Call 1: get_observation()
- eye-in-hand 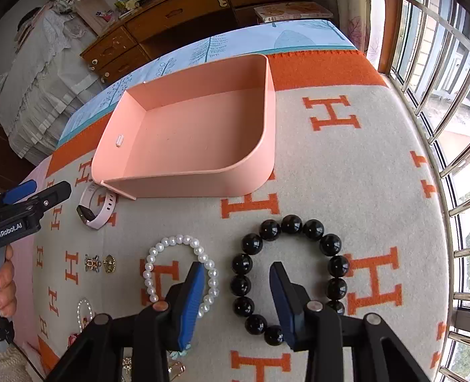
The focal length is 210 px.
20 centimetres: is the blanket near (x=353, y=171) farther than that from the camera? no
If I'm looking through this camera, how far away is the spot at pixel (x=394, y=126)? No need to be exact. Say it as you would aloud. fourteen centimetres
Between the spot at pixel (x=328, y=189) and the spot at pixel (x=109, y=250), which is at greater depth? the spot at pixel (x=109, y=250)
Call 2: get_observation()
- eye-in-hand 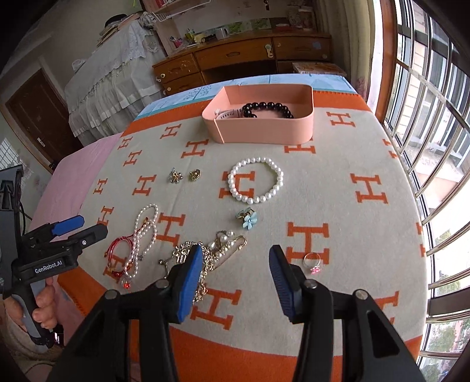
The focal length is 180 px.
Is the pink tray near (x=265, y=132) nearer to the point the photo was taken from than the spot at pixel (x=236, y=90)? yes
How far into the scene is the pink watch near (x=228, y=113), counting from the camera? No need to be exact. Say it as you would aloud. thirty-one centimetres
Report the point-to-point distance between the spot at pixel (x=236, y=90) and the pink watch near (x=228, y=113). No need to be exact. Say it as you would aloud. six centimetres
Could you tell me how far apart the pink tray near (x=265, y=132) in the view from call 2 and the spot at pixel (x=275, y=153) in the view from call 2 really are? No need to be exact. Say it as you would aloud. three centimetres
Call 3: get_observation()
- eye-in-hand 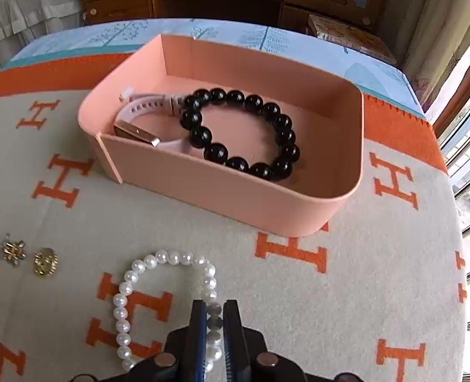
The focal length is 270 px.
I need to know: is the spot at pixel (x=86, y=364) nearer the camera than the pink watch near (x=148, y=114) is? yes
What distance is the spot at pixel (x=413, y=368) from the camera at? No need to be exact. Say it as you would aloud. twelve centimetres
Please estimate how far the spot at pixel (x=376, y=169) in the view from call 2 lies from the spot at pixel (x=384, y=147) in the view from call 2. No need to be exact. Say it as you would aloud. six centimetres
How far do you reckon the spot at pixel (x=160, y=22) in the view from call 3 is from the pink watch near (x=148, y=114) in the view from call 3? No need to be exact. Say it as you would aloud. twenty-four centimetres
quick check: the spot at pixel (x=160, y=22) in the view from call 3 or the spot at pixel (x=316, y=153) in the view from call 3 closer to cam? the spot at pixel (x=316, y=153) in the view from call 3
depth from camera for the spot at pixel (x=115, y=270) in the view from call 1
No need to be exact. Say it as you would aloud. eighteen centimetres
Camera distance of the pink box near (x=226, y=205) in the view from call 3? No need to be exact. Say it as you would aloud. fifteen centimetres
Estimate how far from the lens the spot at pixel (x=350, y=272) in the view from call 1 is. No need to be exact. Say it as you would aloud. twelve centimetres
